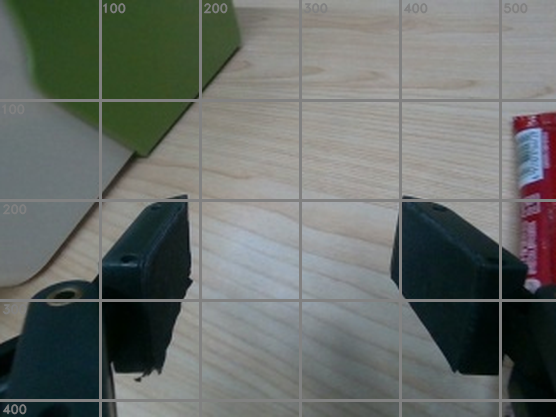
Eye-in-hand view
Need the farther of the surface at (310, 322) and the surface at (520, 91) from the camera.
The surface at (520, 91).

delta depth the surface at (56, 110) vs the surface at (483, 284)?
~8.2 cm.

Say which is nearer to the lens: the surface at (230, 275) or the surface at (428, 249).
The surface at (428, 249).

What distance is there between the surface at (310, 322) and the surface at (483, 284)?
~7.4 cm.

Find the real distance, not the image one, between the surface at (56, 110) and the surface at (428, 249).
~15.1 cm.

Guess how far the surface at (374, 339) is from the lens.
~12.7 cm.

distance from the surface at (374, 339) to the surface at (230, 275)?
~5.9 cm.

